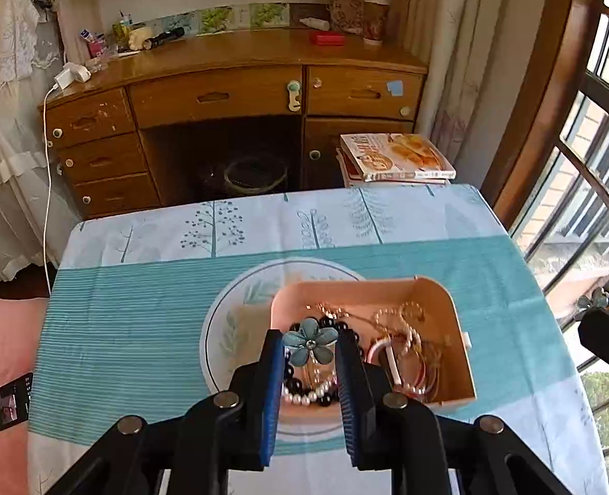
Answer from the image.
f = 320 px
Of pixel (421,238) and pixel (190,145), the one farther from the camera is pixel (190,145).
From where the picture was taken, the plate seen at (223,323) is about 0.319 metres away.
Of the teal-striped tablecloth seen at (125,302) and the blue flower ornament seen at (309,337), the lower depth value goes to the blue flower ornament.
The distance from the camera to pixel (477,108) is 0.766 metres.
